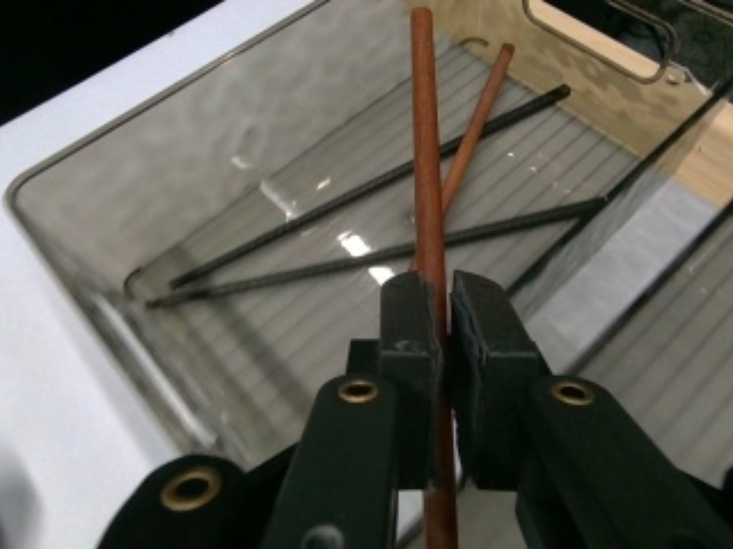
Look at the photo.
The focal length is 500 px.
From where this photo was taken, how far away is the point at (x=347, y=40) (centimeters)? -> around 24.7 centimeters
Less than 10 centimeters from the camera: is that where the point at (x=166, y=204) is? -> no
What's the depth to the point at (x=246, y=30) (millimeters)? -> around 336 millimeters
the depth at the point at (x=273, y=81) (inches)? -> around 9.2 inches
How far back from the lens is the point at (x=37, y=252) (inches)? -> around 6.6 inches
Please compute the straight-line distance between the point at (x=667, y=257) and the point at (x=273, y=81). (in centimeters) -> around 20.3 centimeters
